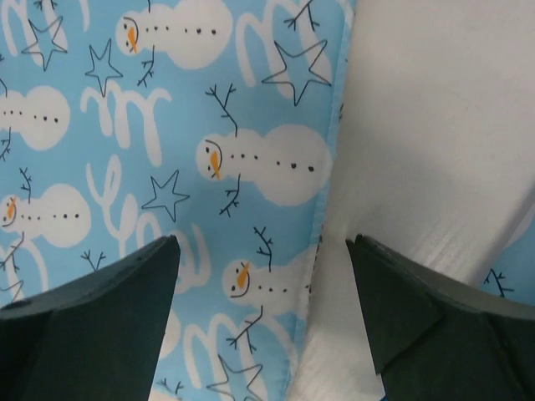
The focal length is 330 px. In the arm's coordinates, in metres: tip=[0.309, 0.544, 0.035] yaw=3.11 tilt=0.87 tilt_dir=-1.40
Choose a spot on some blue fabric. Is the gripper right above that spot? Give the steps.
Blue fabric: at (179, 117)
Where the gripper would land: (267, 241)
Offset right in the image ≈ -0.042 m
Offset up in the image ≈ 0.058 m
Image right, in the arm's axes = (cos(yaw), sin(yaw)) = (cos(3.11), sin(3.11)) = (-1.000, 0.032)
Image up, in the arm's axes = (-sin(yaw), cos(yaw)) = (-0.032, -1.000)
Move = offset right × image right + offset up × image up = -0.042 × (-1.000, 0.032) + 0.058 × (-0.032, -1.000) = (0.040, -0.059) m
Target = tip + move = (0.309, 0.544) + (0.040, -0.059) = (0.349, 0.485) m
Distance to move = √(0.040² + (-0.059)²) = 0.071 m
Lined up (within 0.02 m)? 0.071 ≥ 0.02, so no
